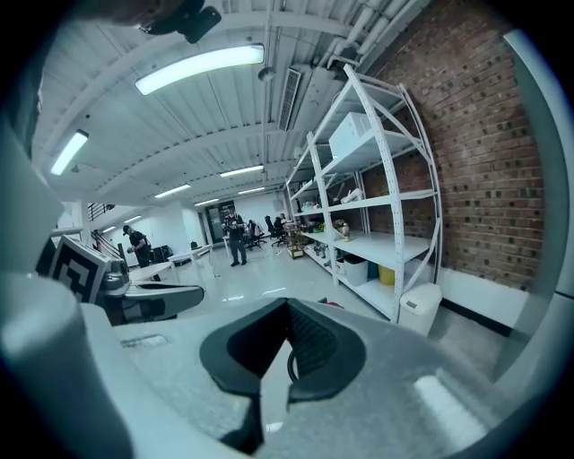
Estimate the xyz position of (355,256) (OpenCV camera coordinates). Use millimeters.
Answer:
(708, 279, 1348)

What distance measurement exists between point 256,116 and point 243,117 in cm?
21.9

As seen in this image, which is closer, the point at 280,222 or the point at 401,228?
the point at 401,228

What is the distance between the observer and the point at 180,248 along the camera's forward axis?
14.978 feet

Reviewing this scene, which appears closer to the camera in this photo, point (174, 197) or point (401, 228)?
point (401, 228)

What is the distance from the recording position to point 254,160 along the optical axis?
11.698 feet

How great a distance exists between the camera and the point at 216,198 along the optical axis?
15.448ft

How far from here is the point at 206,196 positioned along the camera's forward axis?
4.68m

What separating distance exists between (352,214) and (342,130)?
4.340 feet

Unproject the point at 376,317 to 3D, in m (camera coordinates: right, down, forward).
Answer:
(0.767, 0.769, 0.953)

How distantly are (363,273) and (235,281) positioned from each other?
2.15m

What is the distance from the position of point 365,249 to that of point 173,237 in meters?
6.31

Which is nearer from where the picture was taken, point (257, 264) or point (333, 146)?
point (333, 146)

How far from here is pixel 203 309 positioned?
5.029 ft

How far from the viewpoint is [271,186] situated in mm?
5038

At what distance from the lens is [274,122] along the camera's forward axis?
218.3cm

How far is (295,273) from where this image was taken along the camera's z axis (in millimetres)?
2262
